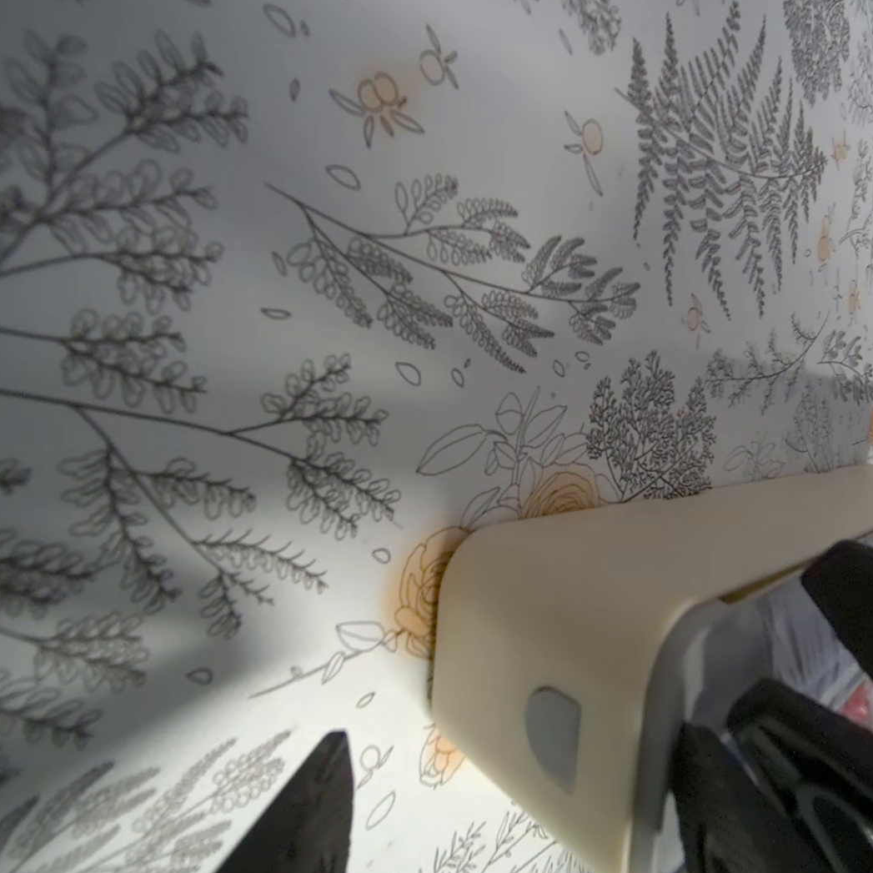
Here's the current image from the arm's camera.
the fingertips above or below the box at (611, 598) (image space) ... below
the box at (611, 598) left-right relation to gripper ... right
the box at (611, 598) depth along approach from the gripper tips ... 15 mm
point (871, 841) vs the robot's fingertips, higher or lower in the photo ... lower
